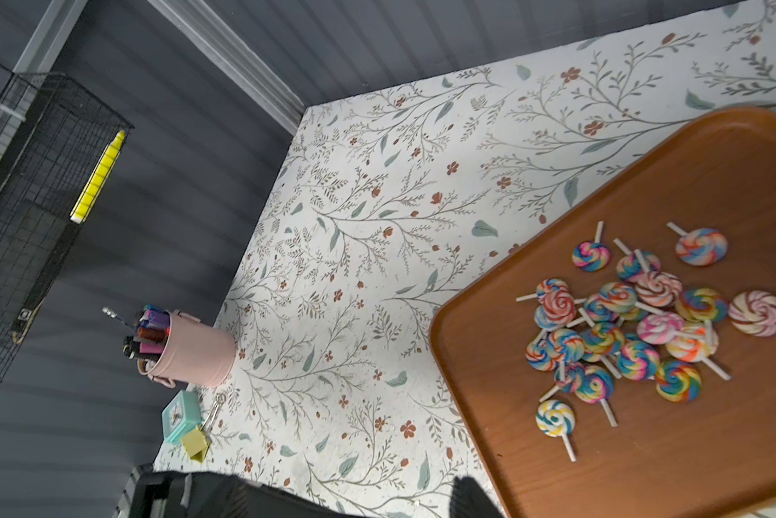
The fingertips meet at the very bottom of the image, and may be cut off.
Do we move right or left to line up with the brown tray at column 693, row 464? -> right
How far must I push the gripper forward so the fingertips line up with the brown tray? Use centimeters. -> 10.6
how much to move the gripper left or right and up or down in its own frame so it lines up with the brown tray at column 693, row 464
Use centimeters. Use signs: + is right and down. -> 21.9, 11.2
